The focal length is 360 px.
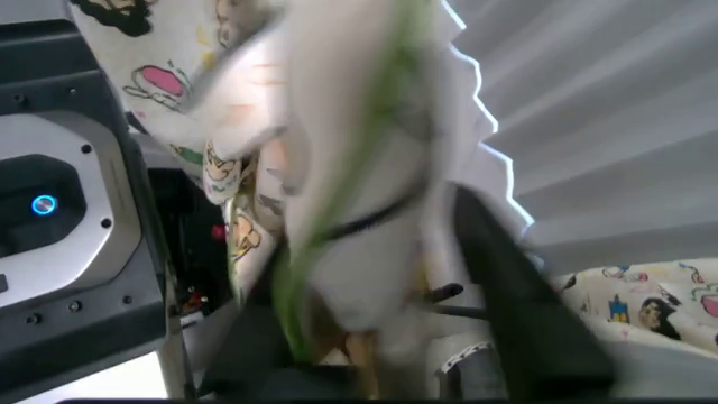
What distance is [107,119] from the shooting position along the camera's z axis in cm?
29.8

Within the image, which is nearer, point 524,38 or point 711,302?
point 711,302

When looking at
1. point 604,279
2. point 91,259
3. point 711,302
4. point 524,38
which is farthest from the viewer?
point 524,38

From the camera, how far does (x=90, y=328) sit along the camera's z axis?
269 mm

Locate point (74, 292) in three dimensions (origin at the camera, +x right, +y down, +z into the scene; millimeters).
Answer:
(-208, 67, 268)

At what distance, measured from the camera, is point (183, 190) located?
28.77 inches

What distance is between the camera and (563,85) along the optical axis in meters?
1.176

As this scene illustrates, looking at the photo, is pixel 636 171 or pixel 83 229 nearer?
pixel 83 229

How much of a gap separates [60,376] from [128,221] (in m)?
0.116

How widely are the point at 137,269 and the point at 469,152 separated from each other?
130.1 cm

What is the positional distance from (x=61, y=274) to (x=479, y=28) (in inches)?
59.62

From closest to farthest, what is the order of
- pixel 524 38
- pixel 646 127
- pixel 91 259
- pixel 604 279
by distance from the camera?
pixel 91 259 → pixel 604 279 → pixel 646 127 → pixel 524 38

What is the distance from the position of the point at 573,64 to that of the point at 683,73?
0.984ft

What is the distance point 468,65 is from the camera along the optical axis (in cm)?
151.1

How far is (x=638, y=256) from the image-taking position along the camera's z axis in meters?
1.055

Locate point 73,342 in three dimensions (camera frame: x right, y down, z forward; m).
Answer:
(-0.206, 0.103, 0.264)

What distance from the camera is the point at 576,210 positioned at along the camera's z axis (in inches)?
48.20

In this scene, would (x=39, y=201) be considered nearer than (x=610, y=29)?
Yes

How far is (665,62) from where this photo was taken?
2.994 ft

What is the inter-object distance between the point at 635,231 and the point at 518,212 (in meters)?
0.417

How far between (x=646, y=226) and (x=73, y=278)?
4.203 feet

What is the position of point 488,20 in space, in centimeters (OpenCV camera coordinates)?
(49.7, -67.7, 135.5)

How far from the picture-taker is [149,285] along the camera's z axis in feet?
0.942
